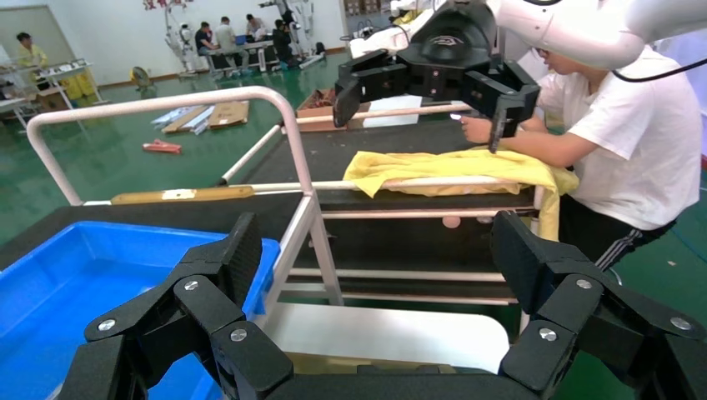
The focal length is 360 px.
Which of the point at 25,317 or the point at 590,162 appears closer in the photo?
the point at 25,317

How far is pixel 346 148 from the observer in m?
1.528

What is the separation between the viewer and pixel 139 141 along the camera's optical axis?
4410 millimetres

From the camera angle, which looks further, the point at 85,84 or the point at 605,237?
the point at 85,84

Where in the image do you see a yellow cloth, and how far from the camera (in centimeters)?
(451, 167), 112.8 centimeters

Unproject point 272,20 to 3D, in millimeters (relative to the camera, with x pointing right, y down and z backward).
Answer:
(-1419, -3179, -6224)

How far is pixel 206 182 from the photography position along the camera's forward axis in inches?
140.02

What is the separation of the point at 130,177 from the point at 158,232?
12.099 feet

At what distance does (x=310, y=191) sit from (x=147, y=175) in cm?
353.3

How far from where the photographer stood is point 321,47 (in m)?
6.537

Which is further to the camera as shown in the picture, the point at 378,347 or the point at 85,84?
the point at 85,84

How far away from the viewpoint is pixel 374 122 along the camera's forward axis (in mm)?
1797

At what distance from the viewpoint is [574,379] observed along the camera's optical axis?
4.561 ft

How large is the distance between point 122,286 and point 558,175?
1097 mm

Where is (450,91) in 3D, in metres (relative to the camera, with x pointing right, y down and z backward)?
(0.085, -0.100, -0.319)

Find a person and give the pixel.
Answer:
(634, 150)

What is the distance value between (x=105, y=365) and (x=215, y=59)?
724.0cm

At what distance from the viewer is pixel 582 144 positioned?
1.031 meters

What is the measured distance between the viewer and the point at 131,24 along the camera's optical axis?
6082 millimetres
